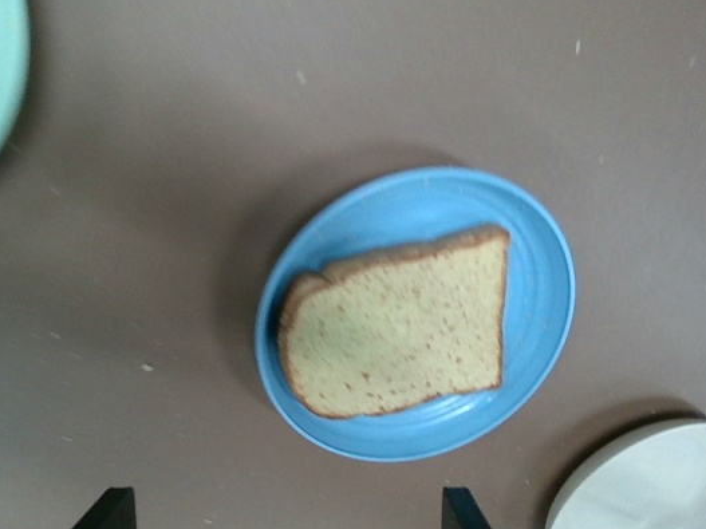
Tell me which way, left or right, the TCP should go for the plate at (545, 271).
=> Right
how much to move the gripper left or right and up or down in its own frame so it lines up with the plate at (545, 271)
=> 14.7 centimeters right; 6.7 centimeters up
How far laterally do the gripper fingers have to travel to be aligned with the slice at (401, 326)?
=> 5.6 centimeters right
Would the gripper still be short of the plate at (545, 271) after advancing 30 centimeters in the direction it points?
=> No
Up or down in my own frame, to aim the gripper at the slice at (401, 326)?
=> Up
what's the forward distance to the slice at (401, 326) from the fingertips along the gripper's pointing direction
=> 14.9 centimeters
